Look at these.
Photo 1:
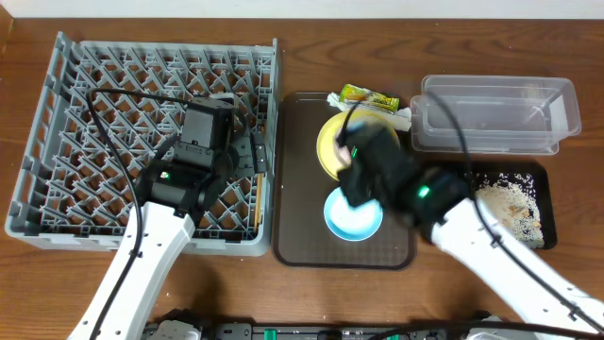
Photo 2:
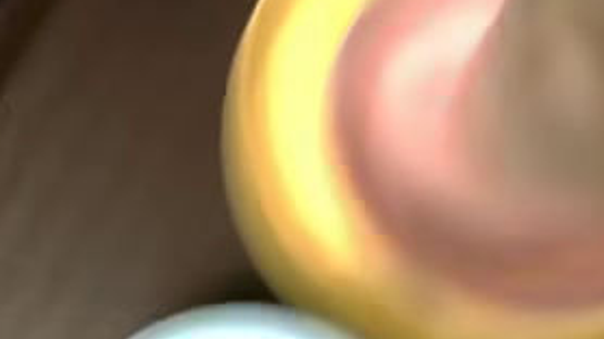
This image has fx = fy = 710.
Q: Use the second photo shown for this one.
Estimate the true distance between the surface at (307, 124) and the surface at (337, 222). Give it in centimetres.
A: 3.7 cm.
